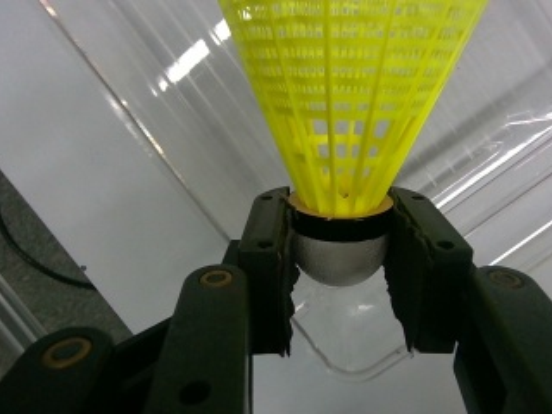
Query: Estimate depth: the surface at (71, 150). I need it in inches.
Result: The depth is 7.0in.
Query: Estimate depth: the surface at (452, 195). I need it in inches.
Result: The depth is 6.7in.
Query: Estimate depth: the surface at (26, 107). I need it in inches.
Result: The depth is 6.9in.
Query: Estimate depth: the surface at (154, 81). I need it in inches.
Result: The depth is 6.7in.
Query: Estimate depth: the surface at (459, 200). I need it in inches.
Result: The depth is 6.7in.
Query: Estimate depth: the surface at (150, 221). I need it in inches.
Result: The depth is 7.1in.
